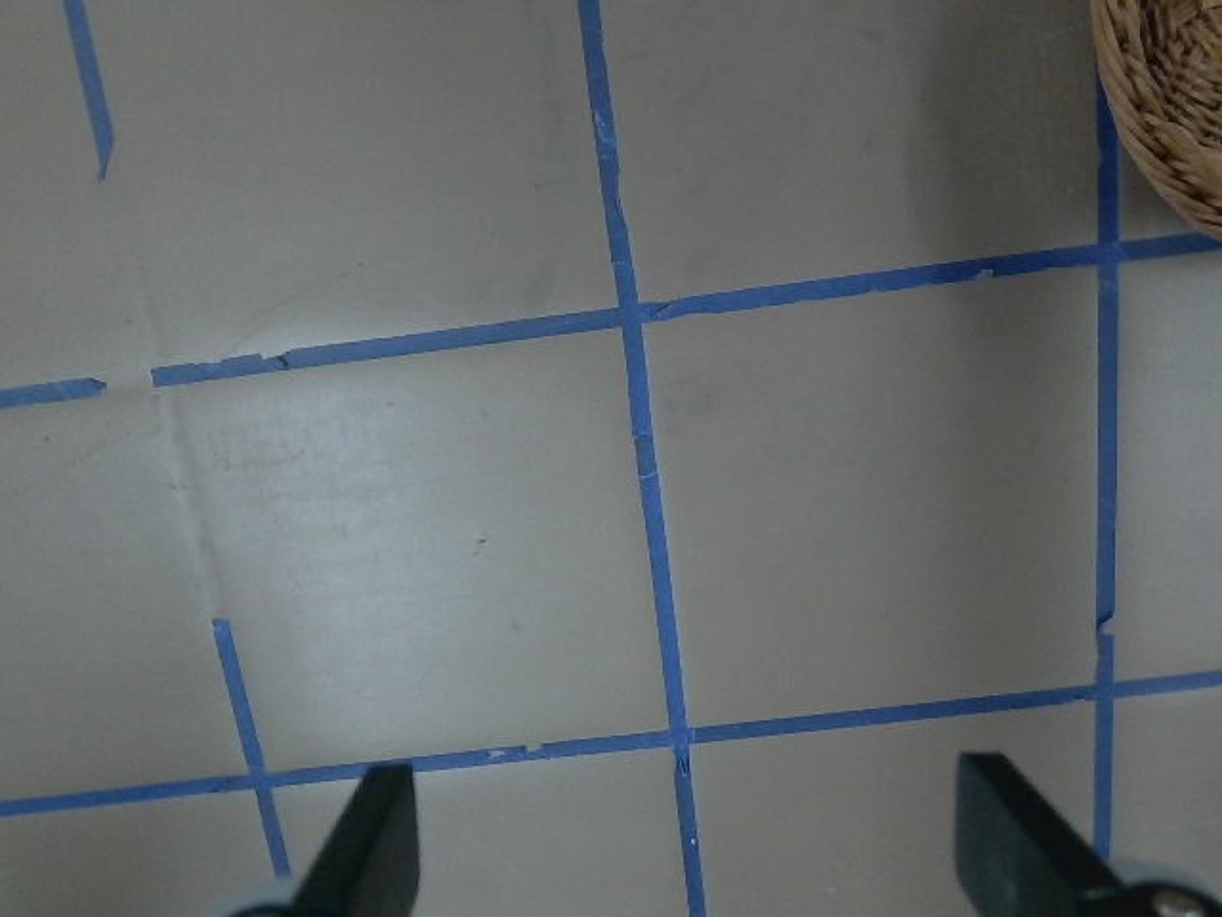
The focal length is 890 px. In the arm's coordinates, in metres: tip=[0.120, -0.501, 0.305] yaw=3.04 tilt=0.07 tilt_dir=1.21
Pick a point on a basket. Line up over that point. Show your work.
Basket: at (1159, 46)
Going straight down, the gripper lands at: (653, 470)
Gap right in the image ≈ 0.230 m
Gap up in the image ≈ 0.193 m
Image right, in the arm's axes = (cos(yaw), sin(yaw)) = (cos(3.04), sin(3.04)) = (-0.995, 0.101)
Image up, in the arm's axes = (-sin(yaw), cos(yaw)) = (-0.101, -0.995)
Move = gap right × image right + gap up × image up = 0.230 × (-0.995, 0.101) + 0.193 × (-0.101, -0.995) = (-0.248, -0.169) m
Goal = tip + move = (0.120, -0.501) + (-0.248, -0.169) = (-0.128, -0.670) m
Length of the move = √((-0.248)² + (-0.169)²) = 0.300 m
Already lined up (within 0.02 m)? 0.300 ≥ 0.02, so no
